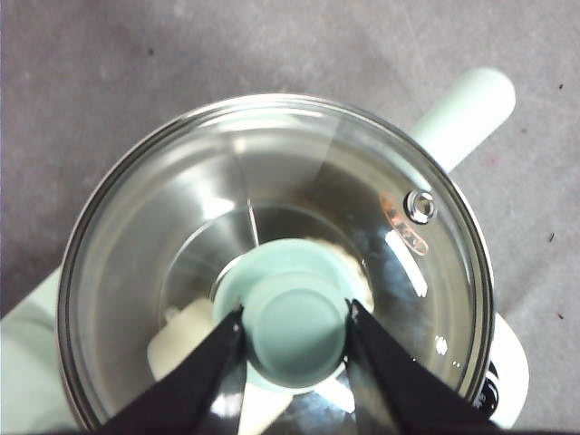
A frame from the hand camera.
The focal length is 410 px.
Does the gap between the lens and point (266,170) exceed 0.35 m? No.
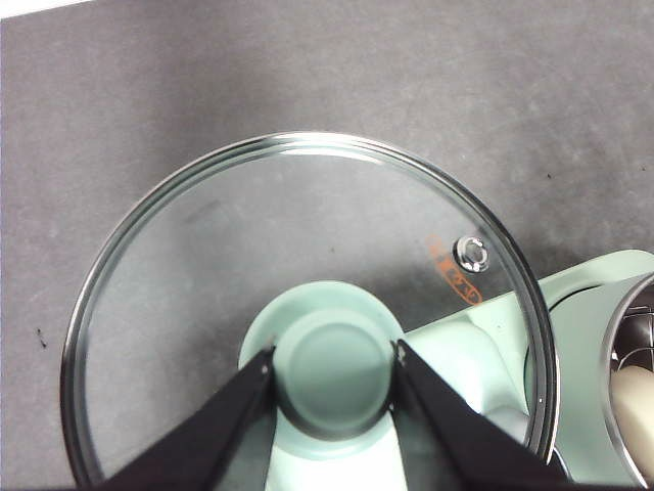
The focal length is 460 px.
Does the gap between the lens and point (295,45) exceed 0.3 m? Yes.
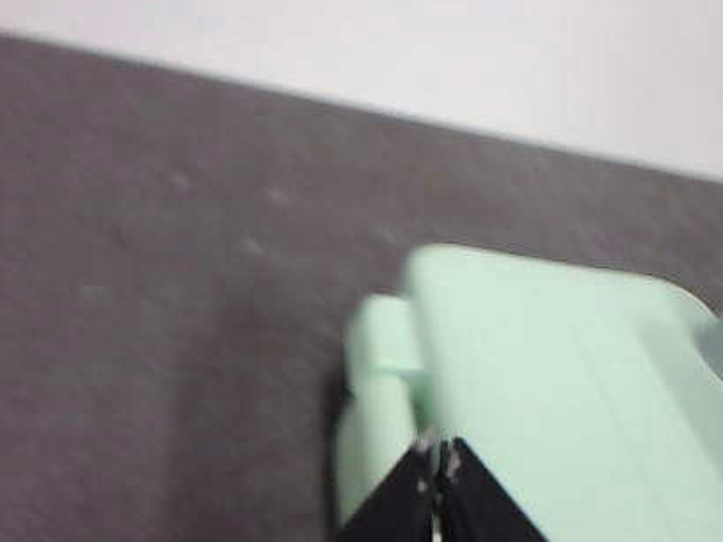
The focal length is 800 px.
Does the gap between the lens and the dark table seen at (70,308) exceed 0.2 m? Yes.
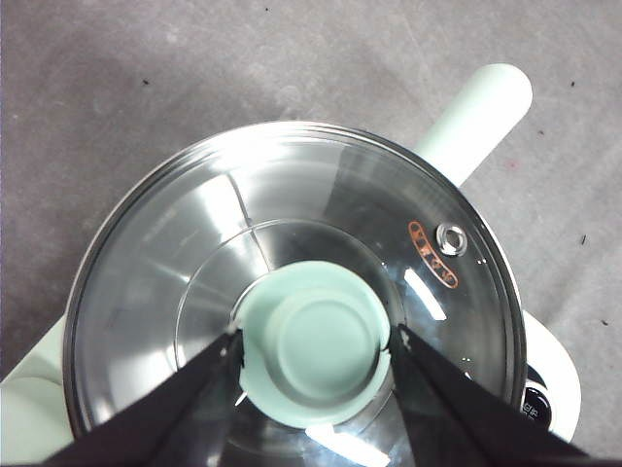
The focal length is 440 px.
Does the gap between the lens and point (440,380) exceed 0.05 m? Yes.
